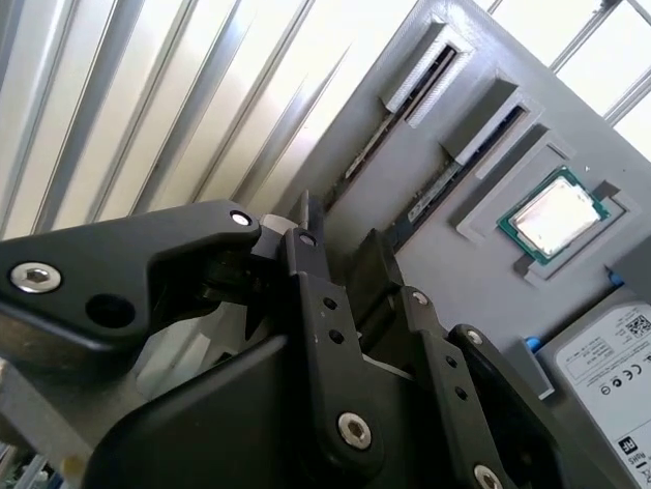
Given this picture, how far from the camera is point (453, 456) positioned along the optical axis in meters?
0.067

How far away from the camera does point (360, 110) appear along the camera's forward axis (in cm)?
18.1

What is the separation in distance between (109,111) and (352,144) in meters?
0.113

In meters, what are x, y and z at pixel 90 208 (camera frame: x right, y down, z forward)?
(-0.122, -0.019, 0.211)

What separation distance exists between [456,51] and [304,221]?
0.083 m

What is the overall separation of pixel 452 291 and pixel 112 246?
0.186 meters

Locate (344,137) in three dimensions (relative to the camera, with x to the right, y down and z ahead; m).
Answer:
(0.009, -0.049, 0.187)

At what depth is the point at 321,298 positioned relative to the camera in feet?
0.300

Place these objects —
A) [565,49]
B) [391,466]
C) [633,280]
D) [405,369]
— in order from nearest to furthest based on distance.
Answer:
1. [391,466]
2. [405,369]
3. [565,49]
4. [633,280]

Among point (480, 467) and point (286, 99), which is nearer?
point (480, 467)

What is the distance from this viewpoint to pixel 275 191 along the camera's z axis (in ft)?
0.662

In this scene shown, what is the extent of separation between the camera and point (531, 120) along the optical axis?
0.156m

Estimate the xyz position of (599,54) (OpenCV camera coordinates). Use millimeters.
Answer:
(117, -81, 173)

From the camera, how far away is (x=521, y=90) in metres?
0.153

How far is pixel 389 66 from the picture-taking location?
172 mm

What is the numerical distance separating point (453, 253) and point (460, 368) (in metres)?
0.126

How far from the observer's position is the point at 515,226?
0.192m

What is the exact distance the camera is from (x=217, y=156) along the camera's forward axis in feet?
0.643

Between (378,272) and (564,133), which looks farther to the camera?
(564,133)

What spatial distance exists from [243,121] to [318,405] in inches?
6.00

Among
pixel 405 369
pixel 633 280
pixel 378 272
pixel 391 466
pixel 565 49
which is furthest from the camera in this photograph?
pixel 633 280

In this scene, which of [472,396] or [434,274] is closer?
[472,396]

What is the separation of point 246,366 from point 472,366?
65mm
